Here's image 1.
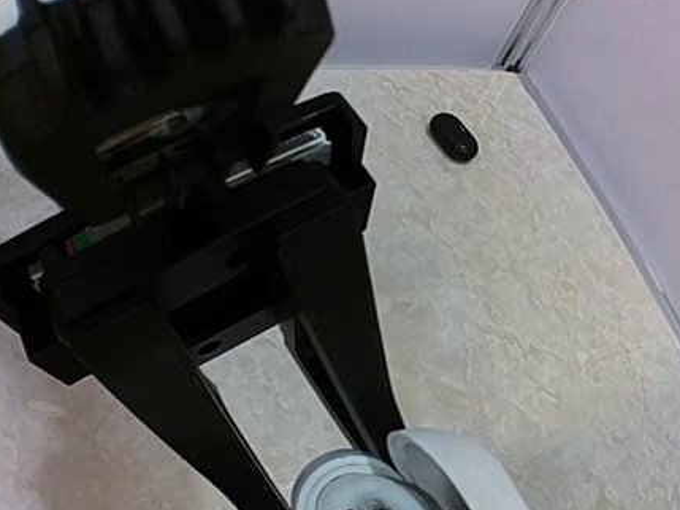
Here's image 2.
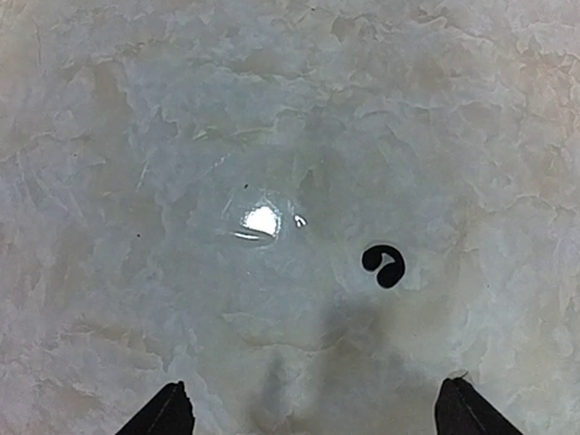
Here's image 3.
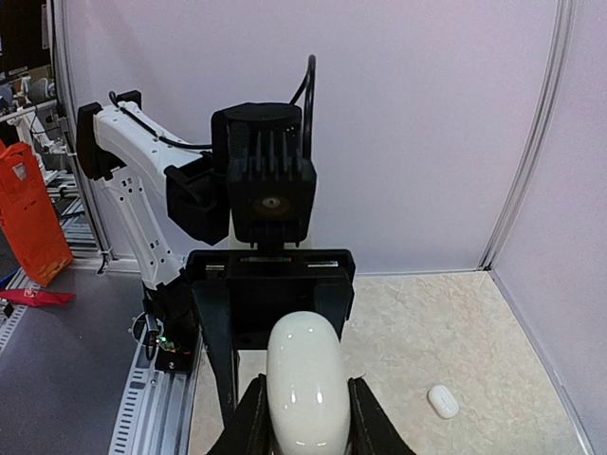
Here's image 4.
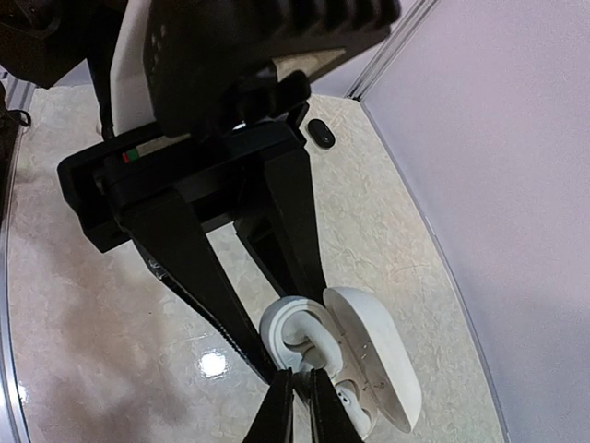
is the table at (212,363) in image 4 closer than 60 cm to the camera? Yes.
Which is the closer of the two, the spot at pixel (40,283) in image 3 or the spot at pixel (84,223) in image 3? The spot at pixel (40,283) in image 3.
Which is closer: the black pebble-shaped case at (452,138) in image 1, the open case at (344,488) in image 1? The open case.
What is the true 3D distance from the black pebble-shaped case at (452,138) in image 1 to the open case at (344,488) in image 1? 53.2 cm.
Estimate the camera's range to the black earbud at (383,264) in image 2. 25.3 cm.
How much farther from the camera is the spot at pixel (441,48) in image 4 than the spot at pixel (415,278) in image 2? 29.7 cm.
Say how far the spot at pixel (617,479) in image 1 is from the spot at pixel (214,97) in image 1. 50.4 cm.
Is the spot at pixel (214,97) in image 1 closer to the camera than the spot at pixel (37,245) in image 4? Yes.
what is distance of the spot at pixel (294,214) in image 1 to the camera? 11.6 cm.
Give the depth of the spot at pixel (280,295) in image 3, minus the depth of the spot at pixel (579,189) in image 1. -43.7 cm.
